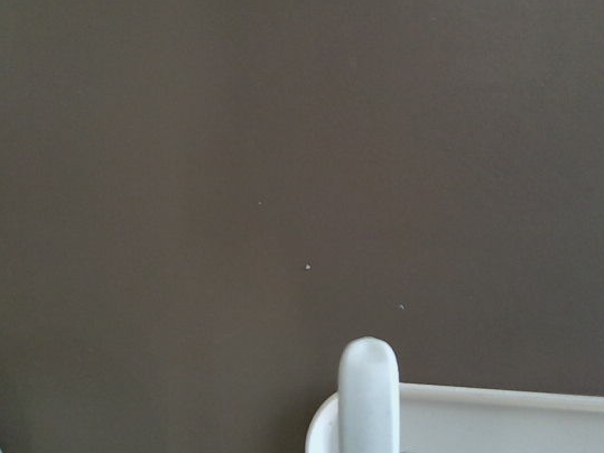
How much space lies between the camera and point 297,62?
0.915ft

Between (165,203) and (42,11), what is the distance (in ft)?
0.471

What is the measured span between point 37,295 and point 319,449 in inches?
7.22

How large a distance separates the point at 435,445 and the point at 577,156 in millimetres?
154

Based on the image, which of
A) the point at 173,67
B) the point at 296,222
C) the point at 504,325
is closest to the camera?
the point at 504,325

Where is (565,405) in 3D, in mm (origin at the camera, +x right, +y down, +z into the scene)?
(120, 82, 230)

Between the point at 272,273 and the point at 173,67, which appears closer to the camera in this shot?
the point at 272,273

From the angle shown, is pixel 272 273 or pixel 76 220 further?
pixel 76 220

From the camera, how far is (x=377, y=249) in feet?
0.858

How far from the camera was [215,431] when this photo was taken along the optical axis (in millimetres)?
274

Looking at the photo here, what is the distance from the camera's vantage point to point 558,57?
248mm

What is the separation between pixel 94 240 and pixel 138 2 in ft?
0.455

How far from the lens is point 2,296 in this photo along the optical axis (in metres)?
0.310

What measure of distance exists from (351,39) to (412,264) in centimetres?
12.1

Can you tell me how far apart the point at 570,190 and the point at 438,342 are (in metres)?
0.097

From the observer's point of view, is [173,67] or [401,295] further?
[173,67]

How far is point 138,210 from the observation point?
0.964ft

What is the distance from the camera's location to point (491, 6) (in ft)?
0.845

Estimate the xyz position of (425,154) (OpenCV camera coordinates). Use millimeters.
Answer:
(62, -36, 260)

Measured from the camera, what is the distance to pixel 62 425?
29.4cm

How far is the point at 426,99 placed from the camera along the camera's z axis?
0.262 metres

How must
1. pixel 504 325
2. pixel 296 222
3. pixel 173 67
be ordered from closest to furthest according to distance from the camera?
pixel 504 325 → pixel 296 222 → pixel 173 67

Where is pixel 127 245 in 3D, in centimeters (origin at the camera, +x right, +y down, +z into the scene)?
(-9.8, 1.0, 29.4)
